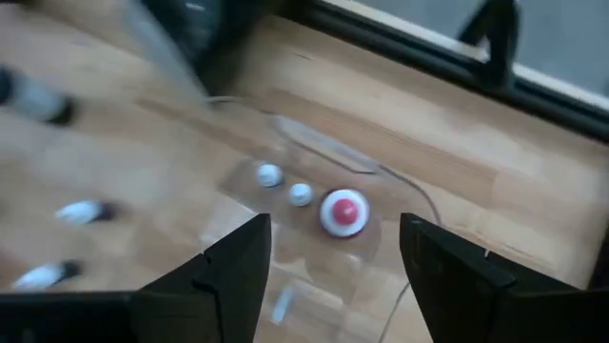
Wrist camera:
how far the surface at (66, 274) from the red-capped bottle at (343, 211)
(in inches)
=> ~10.0 in
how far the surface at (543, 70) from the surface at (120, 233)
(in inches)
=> ~16.4 in
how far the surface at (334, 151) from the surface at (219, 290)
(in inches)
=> ~9.3 in
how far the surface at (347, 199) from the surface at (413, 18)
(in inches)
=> ~7.6 in
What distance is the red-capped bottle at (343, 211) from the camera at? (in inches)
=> ~8.4 in
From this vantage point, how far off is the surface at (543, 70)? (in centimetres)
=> ~27.6 cm
